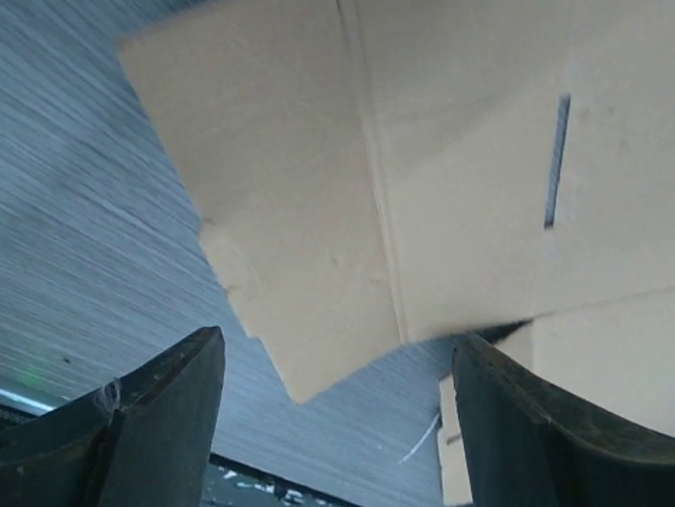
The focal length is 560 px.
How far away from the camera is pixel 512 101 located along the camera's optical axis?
0.594ft

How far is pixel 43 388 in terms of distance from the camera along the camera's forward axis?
10.31 inches

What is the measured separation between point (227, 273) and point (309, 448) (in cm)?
16.4

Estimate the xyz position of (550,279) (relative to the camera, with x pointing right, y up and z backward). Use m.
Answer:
(0.096, -0.012, -0.249)

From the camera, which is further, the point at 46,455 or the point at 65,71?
the point at 65,71

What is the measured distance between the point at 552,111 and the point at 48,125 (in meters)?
0.160

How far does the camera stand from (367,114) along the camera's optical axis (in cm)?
17.8

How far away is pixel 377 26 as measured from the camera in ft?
0.520

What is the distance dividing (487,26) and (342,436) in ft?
0.814

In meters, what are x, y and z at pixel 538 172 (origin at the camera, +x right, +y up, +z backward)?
(0.074, 0.030, -0.203)

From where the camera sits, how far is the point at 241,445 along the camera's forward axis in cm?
32.4

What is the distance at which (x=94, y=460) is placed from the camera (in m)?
0.072

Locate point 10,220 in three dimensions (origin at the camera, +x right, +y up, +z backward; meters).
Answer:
(-0.113, 0.011, -0.191)

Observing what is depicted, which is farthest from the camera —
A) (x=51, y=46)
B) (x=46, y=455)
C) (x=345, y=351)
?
(x=345, y=351)

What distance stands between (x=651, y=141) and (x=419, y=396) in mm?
176

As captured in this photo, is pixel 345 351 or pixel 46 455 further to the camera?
pixel 345 351

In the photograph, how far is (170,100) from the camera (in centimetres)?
16.7

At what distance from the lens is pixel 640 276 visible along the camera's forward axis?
0.834ft

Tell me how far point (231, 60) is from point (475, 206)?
0.342ft

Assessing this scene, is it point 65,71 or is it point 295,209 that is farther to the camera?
point 295,209

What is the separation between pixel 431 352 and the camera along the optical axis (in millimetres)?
278

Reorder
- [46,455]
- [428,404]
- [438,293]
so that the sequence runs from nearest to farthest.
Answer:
[46,455], [438,293], [428,404]

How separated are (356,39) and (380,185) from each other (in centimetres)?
5.5
